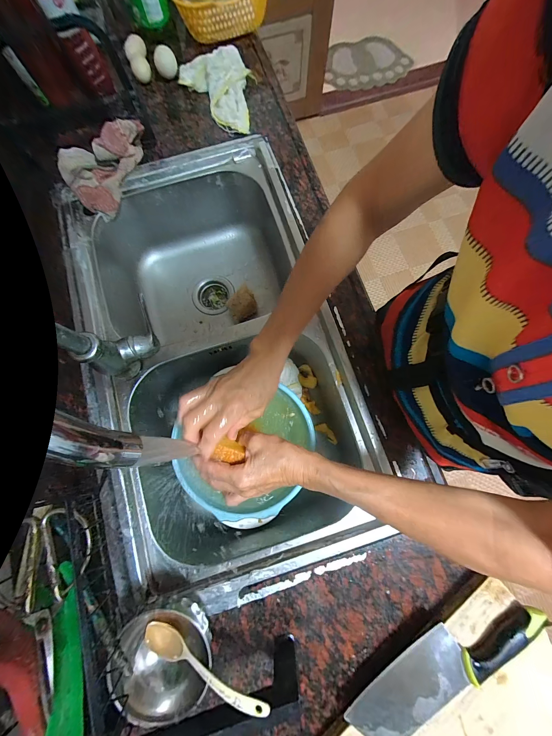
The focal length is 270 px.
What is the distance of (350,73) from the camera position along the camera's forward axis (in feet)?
4.967

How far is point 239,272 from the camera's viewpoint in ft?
2.321

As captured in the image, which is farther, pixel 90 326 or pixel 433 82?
pixel 433 82

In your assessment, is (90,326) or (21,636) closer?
(21,636)

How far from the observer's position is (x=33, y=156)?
49.0 cm

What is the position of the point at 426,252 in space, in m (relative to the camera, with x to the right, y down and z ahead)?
(0.727, -0.561, 1.300)

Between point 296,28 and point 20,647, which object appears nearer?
point 20,647

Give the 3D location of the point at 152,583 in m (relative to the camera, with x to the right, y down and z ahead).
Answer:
(-0.182, 0.318, 0.396)

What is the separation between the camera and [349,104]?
1513 mm

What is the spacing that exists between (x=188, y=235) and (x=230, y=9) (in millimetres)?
423

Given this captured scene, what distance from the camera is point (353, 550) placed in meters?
0.403

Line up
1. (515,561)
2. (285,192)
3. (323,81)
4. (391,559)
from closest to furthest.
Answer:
(515,561), (391,559), (285,192), (323,81)

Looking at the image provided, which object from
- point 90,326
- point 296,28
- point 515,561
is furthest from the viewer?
point 296,28

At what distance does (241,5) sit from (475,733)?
123.5cm

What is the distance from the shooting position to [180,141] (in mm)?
554

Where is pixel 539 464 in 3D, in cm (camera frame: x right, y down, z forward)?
(25.7, 9.4, 26.2)

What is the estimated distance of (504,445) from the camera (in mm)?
269

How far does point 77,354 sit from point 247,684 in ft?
1.639

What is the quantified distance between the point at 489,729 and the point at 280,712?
27.7 centimetres

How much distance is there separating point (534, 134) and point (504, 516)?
27.3cm

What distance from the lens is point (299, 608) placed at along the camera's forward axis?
39.0 cm

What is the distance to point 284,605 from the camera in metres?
0.390

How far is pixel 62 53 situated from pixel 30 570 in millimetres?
807
